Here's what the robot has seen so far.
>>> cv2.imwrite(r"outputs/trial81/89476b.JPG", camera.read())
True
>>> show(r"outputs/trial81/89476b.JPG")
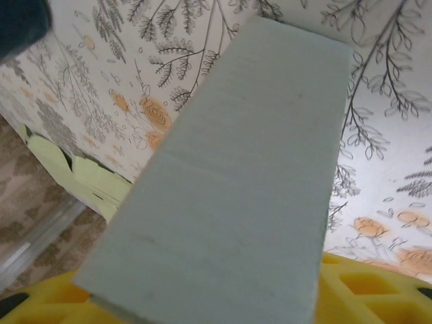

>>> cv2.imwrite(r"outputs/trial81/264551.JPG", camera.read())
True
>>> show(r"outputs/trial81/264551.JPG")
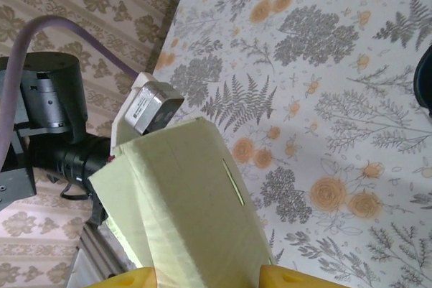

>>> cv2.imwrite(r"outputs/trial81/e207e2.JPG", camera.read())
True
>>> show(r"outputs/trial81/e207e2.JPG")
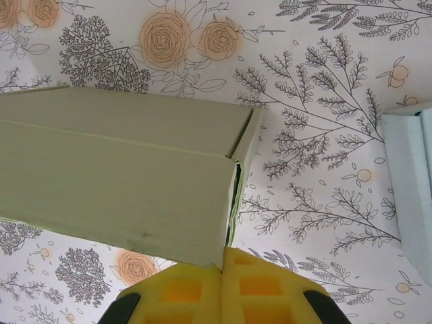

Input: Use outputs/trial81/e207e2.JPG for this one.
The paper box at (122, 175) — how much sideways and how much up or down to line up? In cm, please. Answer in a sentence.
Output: To line the gripper up with the paper box at (122, 175), it should move 3.4 centimetres to the left and 2.9 centimetres up.
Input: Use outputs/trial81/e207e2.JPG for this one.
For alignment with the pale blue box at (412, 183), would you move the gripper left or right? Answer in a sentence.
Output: In the photo, the pale blue box at (412, 183) is found to the right of the gripper.
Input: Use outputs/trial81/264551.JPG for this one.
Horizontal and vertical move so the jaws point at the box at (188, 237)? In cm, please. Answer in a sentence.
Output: Depth aside, aligning with the box at (188, 237) needs a move of 0.6 centimetres to the left and 1.8 centimetres up.
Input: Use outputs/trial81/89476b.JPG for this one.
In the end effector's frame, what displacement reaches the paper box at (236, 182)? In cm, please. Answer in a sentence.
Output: My fingers reach the paper box at (236, 182) once I move 0.3 centimetres to the right, 4.0 centimetres up and 1.4 centimetres back.
